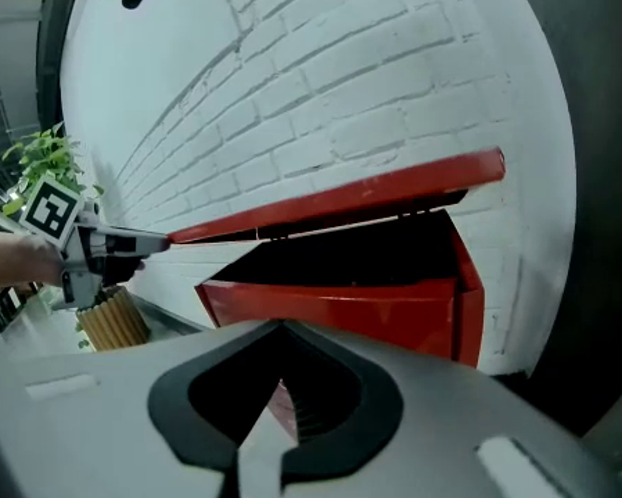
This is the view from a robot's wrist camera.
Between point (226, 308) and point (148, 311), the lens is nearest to point (226, 308).
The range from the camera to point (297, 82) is 0.30 metres.
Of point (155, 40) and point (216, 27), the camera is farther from point (155, 40).
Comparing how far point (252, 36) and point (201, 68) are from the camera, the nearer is point (252, 36).
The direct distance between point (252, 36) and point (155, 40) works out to 0.41 metres.
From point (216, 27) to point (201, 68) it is 0.10 metres.
